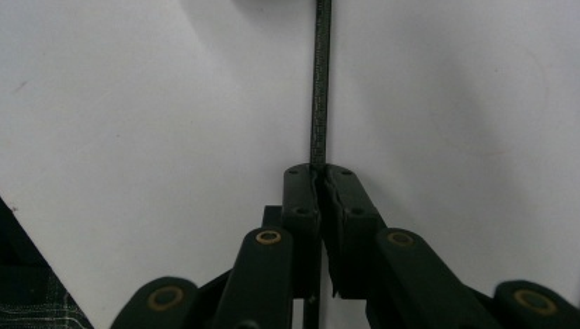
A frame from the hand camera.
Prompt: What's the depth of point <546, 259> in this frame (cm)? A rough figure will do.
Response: Point <546, 259> is at a depth of 11 cm.

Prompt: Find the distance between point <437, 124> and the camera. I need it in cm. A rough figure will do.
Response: The depth of point <437, 124> is 11 cm.

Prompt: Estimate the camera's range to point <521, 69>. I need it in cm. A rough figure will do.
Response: The camera's distance to point <521, 69> comes out to 10 cm.

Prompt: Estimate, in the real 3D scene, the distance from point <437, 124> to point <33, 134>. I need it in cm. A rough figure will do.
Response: The estimated distance from point <33, 134> to point <437, 124> is 14 cm.

